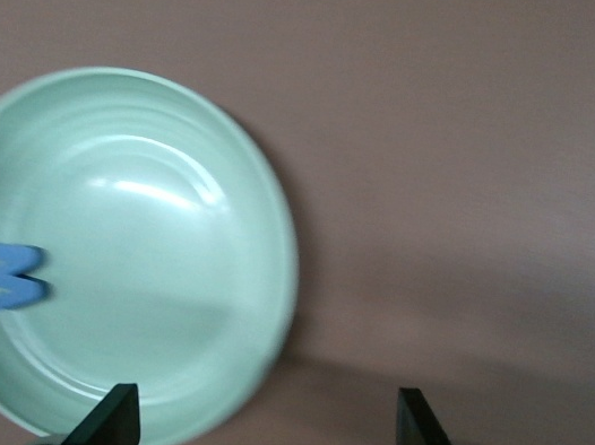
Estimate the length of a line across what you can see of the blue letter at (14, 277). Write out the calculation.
Physical span: about 3.6 cm
Edge pixels: (11, 243), (18, 307)
Span in pixels = sqrt((18 - 11)^2 + (307 - 243)^2) = 64 px
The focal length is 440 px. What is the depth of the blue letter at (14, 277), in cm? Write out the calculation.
Distance = focal length * physical span / span in pixels = 440 * 3.6 / 64 = 24.8 cm
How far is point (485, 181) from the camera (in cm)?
22.9
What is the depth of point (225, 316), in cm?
23.9
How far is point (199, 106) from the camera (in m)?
0.22
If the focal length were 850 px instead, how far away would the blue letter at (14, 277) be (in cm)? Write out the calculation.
Distance = focal length * physical span / span in pixels = 850 * 3.6 / 64 = 47.8 cm
